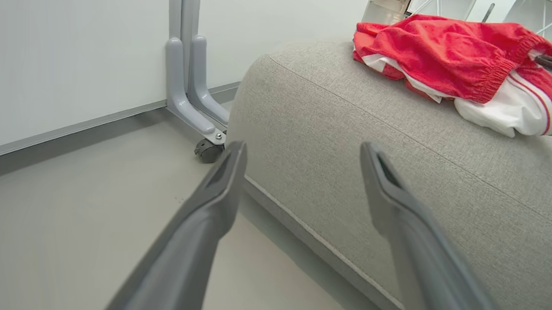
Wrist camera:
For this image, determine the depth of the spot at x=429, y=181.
The distance from the camera to the spot at x=429, y=181 is 31.7 centimetres.

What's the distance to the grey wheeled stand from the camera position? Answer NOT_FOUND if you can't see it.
The scene depth at the grey wheeled stand is 75.2 centimetres.

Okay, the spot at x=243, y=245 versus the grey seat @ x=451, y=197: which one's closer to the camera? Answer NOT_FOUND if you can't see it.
Looking at the spot at x=243, y=245 and the grey seat @ x=451, y=197, what sits nearer the lens is the grey seat @ x=451, y=197.

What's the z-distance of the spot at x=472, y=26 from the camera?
The depth of the spot at x=472, y=26 is 35.7 centimetres.

